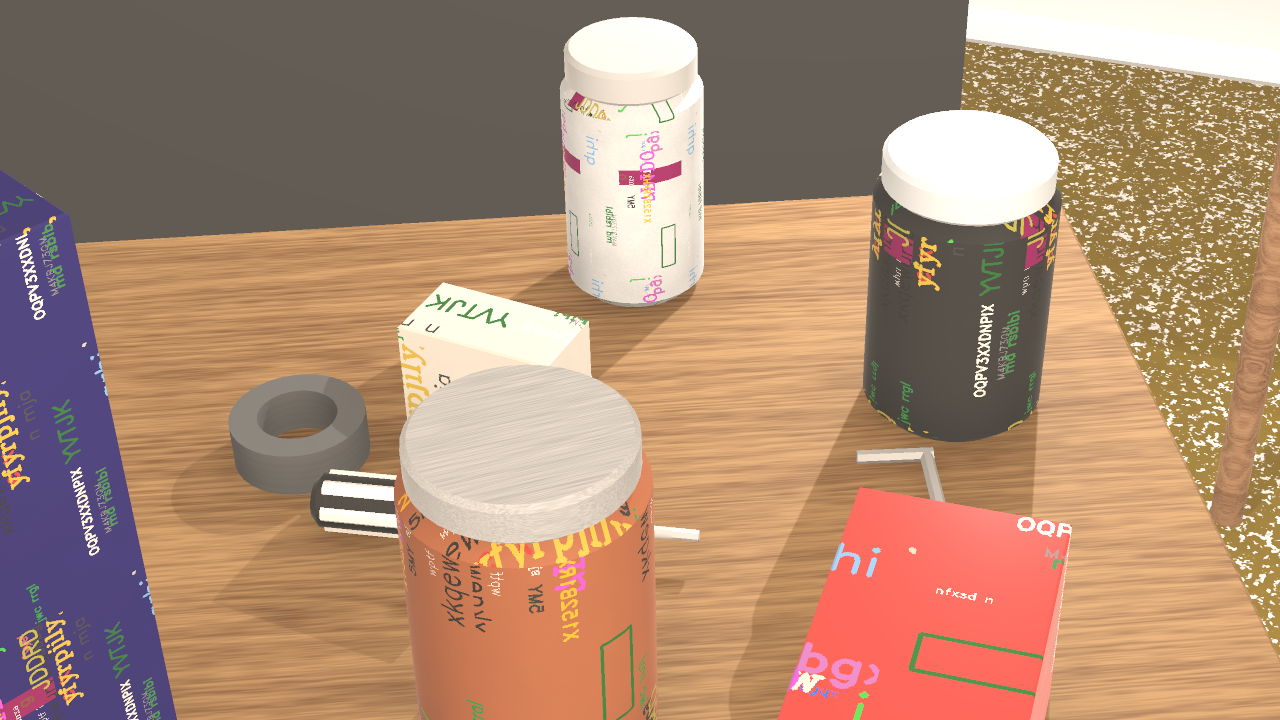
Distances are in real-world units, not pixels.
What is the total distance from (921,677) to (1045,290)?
235 mm

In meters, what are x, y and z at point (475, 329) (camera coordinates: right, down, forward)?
(-0.063, -0.012, 0.781)

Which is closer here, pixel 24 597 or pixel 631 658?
pixel 24 597

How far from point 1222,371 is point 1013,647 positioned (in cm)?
144.8

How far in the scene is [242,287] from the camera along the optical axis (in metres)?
0.924

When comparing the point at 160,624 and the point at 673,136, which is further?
the point at 673,136

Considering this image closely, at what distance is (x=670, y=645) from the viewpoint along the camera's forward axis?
0.728 m

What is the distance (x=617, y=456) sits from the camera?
2.013 ft

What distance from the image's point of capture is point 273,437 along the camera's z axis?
2.629 feet

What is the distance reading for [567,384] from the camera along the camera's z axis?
25.35 inches

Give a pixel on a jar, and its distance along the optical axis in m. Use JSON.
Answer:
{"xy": [528, 549], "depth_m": 0.604}

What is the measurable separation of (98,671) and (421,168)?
2.044 feet

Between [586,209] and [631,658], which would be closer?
[631,658]

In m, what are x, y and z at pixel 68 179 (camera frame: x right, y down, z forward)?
(-0.336, -0.106, 1.201)

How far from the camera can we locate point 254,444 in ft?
2.617

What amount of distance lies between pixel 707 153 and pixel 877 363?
1.418 ft

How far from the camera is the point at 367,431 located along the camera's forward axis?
818mm

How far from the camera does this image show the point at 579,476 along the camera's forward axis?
606 mm
